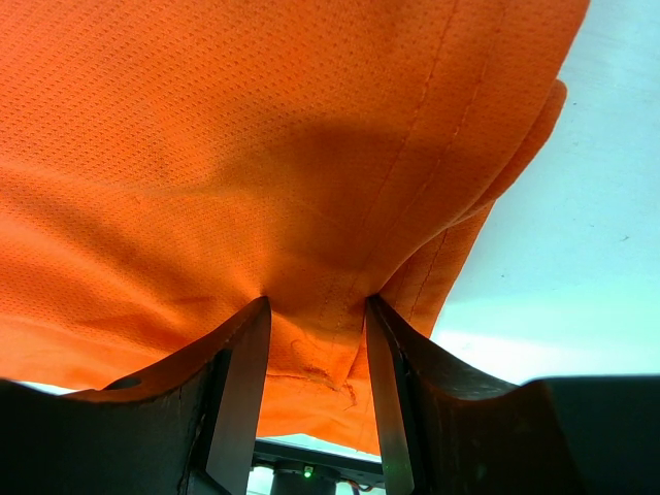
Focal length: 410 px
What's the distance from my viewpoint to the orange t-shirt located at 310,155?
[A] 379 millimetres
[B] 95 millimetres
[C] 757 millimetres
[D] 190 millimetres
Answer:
B
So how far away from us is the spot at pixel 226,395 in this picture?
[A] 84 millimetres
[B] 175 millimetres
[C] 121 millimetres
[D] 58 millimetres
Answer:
A
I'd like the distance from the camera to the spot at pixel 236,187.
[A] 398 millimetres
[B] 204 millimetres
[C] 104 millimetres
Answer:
C
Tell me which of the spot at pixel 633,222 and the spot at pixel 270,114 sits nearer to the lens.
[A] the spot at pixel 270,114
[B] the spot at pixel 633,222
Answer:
A
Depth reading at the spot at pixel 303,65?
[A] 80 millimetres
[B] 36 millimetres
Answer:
A
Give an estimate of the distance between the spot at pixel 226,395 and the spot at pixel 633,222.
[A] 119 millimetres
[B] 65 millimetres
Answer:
A
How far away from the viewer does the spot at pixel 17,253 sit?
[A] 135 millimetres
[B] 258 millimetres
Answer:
A
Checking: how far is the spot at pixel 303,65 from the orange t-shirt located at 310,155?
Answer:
21 millimetres
